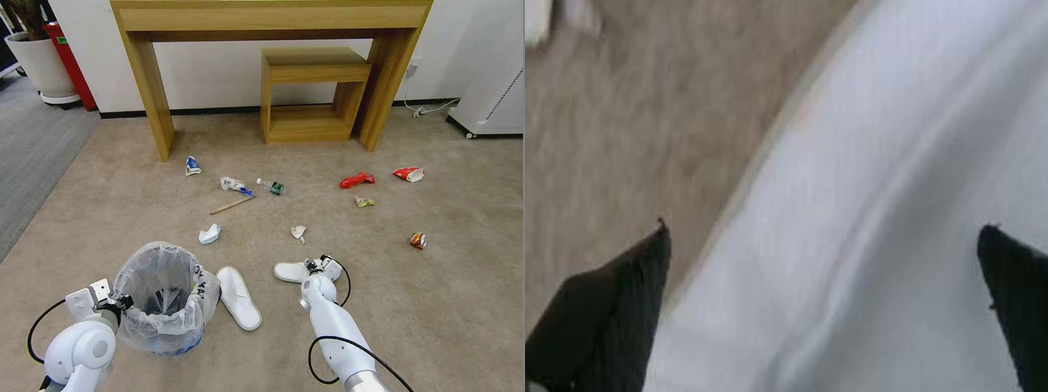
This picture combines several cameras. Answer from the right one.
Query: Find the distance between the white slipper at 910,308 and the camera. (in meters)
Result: 0.136 m or so.
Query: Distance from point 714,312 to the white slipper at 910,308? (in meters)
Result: Best guess: 0.060 m.
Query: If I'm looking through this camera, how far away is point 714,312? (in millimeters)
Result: Somewhere near 156 mm.
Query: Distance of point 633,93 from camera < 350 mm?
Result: yes
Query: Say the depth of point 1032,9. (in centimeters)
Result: About 14.0 cm from the camera.
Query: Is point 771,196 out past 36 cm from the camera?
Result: no
